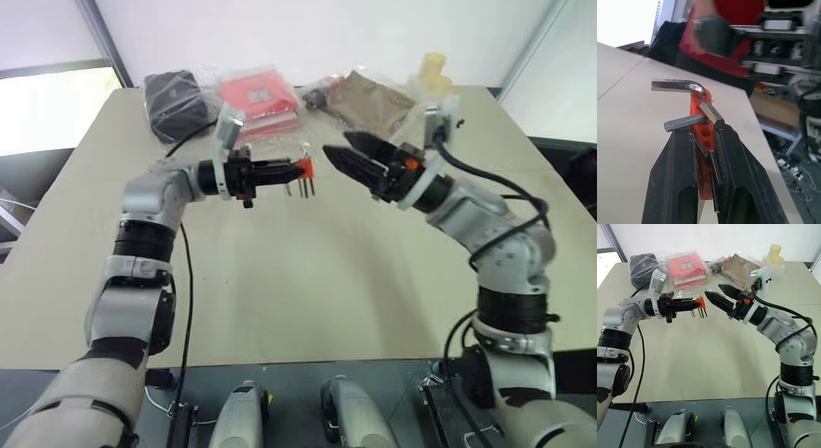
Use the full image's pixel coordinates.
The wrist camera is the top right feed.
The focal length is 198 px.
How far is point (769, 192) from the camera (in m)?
0.061
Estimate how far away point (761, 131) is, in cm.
49.7
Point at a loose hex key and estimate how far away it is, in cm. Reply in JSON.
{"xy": [677, 85], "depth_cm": 9.7}
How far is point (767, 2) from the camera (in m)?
0.158
